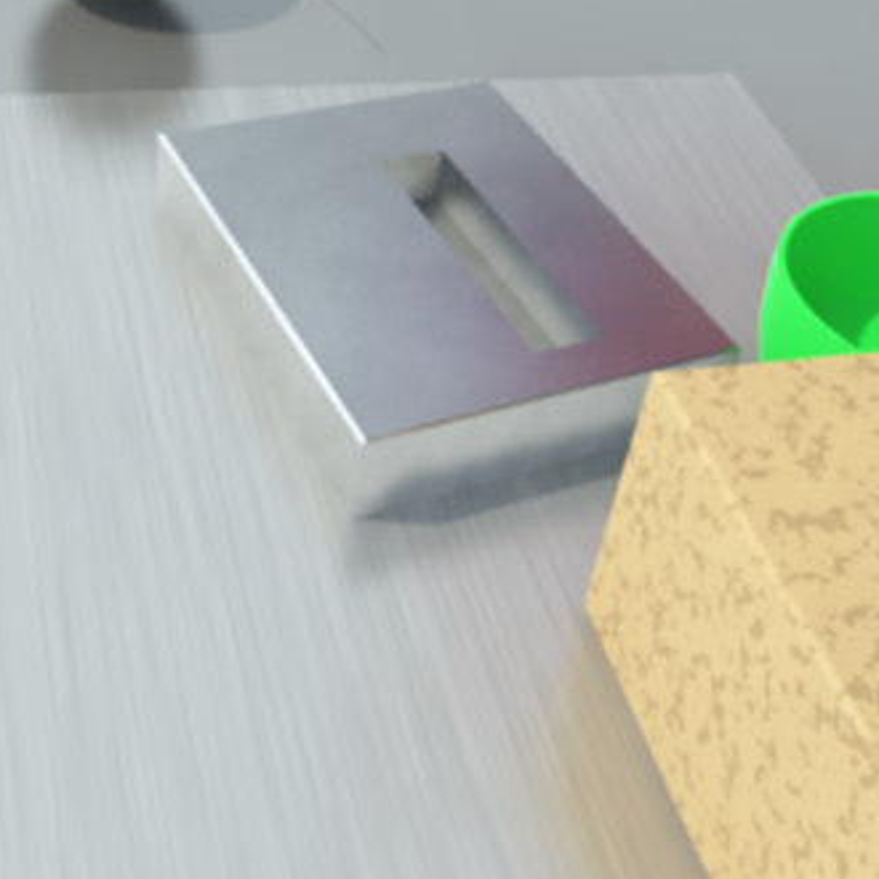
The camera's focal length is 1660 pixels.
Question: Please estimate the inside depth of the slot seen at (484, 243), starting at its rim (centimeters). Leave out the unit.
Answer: 1.1

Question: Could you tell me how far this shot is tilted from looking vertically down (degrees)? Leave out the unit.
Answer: 48

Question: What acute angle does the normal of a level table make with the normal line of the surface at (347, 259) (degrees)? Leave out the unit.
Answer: 0

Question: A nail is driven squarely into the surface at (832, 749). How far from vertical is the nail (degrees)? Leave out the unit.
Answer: 90

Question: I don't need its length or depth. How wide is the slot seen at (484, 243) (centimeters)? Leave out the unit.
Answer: 1.4

